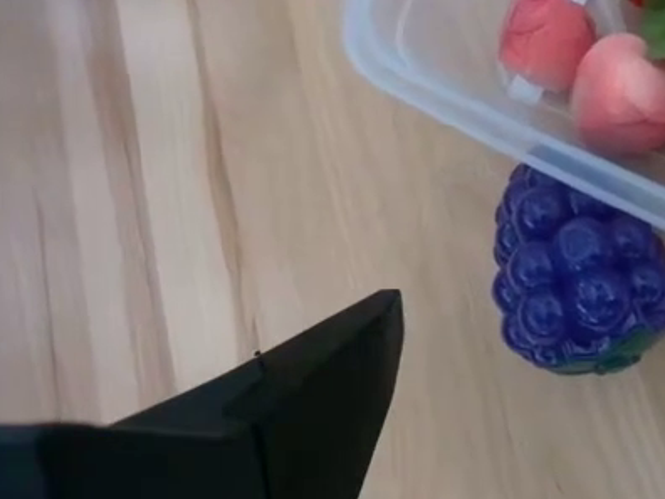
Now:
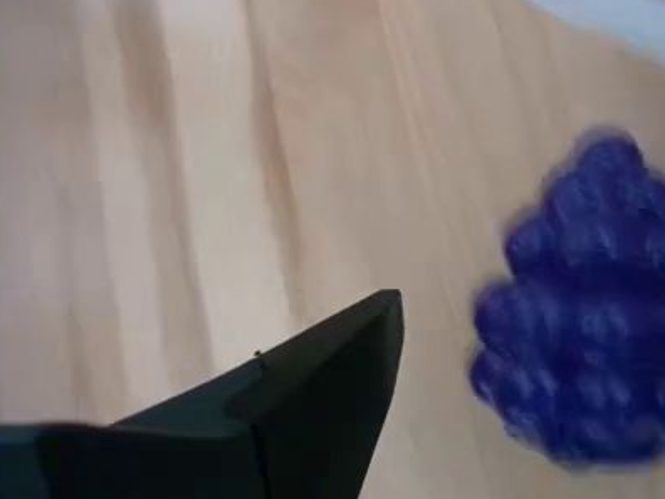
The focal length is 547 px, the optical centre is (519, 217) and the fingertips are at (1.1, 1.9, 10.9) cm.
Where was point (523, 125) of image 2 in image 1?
[406, 171]
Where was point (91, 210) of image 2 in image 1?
[66, 226]
